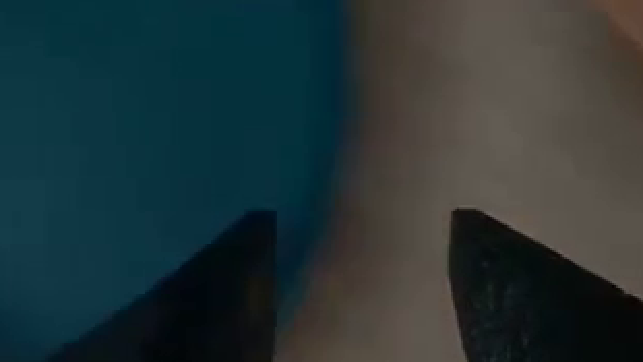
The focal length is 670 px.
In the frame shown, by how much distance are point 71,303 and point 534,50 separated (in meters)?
0.127

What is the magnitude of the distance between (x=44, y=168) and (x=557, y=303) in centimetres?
13.9

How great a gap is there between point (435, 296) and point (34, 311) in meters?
0.108

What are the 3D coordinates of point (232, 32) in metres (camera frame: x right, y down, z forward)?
(-0.019, -0.032, 0.143)

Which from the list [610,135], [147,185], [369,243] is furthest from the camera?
[147,185]

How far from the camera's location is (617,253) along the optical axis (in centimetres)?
11.4

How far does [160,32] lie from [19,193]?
0.202 feet

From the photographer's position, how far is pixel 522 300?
79 millimetres

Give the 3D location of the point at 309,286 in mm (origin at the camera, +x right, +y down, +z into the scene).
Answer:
(-3, 22, 144)

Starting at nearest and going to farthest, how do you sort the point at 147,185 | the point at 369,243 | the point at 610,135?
the point at 610,135 → the point at 369,243 → the point at 147,185

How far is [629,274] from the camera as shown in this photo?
114 millimetres

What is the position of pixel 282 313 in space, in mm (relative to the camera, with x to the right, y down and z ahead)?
(-9, 28, 147)

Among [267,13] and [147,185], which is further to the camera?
[147,185]

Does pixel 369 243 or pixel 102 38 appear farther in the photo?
pixel 102 38

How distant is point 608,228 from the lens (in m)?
0.114

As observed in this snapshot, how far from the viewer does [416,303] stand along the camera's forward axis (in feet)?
0.434

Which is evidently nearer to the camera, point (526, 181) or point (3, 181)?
point (526, 181)

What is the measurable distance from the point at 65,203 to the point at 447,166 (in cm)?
9.9

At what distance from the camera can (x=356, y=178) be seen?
135mm

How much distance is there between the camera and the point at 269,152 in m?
0.142

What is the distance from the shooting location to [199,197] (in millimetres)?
152

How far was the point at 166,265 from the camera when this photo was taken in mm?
158
